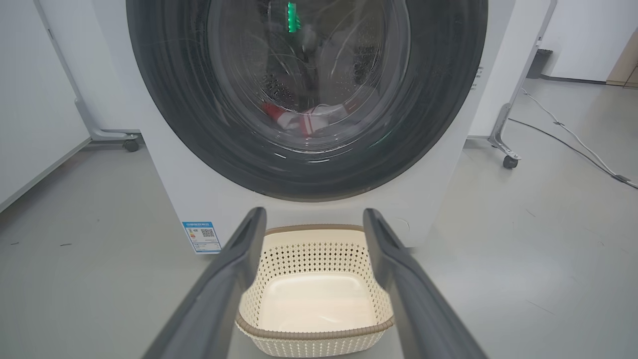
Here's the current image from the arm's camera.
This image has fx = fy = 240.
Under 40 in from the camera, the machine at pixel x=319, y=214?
Yes

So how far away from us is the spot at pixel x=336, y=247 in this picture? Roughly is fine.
21 in

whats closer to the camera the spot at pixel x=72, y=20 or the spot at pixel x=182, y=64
The spot at pixel x=182, y=64

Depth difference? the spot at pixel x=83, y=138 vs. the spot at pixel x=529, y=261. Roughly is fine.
13 in

